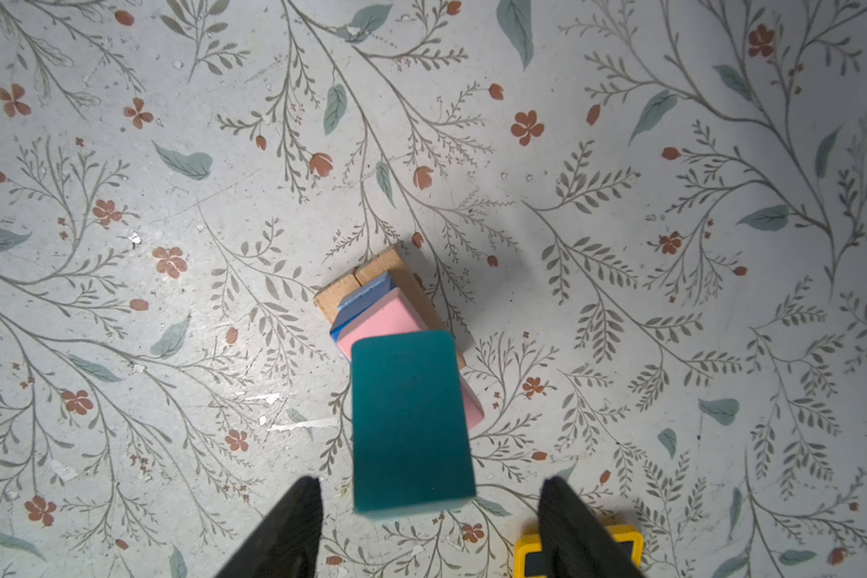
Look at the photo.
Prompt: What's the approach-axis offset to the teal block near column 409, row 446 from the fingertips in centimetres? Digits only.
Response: 0.6

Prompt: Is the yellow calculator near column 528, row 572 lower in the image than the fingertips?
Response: yes

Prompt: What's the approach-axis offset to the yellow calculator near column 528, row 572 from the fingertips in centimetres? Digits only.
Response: 7.8

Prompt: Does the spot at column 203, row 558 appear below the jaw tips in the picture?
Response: yes

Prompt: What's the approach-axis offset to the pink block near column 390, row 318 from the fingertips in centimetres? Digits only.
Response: 5.8

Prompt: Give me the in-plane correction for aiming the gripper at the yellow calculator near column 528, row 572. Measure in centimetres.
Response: right 6.4, then down 18.2

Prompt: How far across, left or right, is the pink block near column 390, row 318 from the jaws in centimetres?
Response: left 1.4

